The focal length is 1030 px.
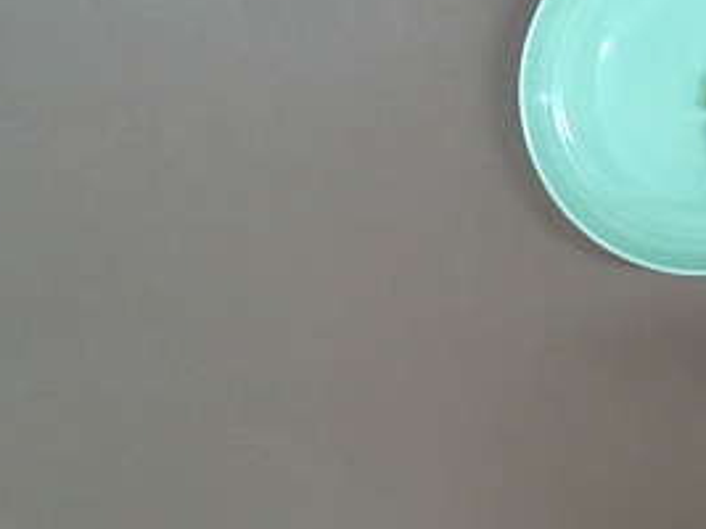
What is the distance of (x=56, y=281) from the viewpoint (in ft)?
2.107

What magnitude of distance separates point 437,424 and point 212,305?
0.488 feet

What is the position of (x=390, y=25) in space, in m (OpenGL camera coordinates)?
(0.021, 0.132, -0.570)

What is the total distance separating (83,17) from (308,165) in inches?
5.84

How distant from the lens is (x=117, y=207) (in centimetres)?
62.5

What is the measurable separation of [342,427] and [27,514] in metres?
0.205

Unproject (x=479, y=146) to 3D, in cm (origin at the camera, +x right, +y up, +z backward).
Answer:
(7.2, 6.6, -57.4)

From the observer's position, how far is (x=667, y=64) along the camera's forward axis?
1.762ft

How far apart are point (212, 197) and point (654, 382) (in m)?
0.276

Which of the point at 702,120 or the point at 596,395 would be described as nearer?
the point at 702,120

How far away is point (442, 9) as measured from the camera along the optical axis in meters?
0.563

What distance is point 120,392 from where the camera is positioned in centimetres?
64.9

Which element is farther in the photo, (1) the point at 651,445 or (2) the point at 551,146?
(1) the point at 651,445

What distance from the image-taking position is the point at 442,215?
0.586 metres

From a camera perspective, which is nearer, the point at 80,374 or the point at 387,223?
the point at 387,223

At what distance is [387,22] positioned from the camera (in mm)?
570

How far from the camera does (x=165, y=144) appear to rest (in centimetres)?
61.1

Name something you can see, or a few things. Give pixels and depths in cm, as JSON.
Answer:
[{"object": "green plate", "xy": [612, 115], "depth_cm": 54.9}]
